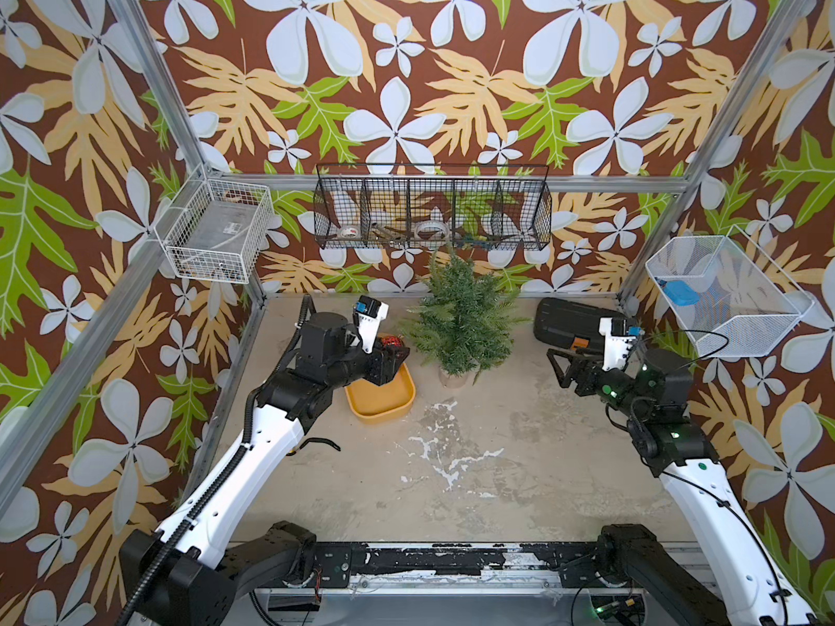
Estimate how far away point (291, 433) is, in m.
0.494
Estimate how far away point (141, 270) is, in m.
0.701
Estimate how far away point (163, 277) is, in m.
0.809
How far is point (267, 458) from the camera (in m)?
0.466
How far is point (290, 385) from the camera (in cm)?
52.9
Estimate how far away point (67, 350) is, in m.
0.583
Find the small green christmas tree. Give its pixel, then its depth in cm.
(456, 301), 78.0 cm
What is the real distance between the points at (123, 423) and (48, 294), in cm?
26.2
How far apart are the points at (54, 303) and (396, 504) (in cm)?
69.6
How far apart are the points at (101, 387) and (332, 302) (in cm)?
66.7
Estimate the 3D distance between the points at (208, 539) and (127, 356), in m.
0.481
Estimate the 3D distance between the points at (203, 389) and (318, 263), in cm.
47.5
